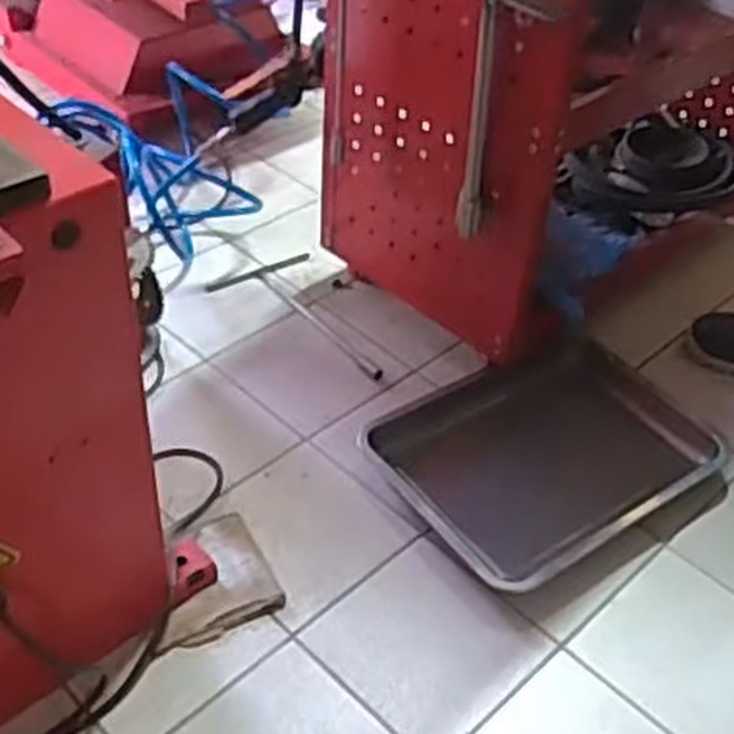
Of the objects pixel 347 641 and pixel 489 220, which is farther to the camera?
pixel 489 220

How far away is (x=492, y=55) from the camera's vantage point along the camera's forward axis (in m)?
1.13

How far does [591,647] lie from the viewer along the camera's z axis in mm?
1103

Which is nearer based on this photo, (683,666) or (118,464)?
(118,464)

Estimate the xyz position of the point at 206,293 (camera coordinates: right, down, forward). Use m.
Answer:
(-0.250, -0.115, 1.576)

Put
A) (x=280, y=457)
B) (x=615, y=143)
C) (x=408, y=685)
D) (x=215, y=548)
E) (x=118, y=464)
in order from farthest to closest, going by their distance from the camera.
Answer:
(x=615, y=143) → (x=280, y=457) → (x=215, y=548) → (x=408, y=685) → (x=118, y=464)

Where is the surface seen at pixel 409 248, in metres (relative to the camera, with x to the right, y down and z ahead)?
(0.061, -0.169, 1.435)

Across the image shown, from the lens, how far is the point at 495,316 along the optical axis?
1.36 meters

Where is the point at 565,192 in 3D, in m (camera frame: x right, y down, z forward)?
(0.334, -0.295, 1.695)

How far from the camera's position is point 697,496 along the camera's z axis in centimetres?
128.9

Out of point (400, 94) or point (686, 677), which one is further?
point (400, 94)

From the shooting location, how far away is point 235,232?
174.4cm

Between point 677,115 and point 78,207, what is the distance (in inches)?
54.62

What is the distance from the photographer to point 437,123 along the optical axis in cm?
128.3

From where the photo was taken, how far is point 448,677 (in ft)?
3.50

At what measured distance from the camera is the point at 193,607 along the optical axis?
43.58 inches

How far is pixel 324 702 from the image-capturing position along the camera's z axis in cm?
104.0

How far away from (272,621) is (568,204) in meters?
0.91

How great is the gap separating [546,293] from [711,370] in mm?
339

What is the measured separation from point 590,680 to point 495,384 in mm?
425

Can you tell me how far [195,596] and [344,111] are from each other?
674 mm

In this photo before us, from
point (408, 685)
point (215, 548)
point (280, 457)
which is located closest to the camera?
point (408, 685)

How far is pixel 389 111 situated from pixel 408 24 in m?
0.13
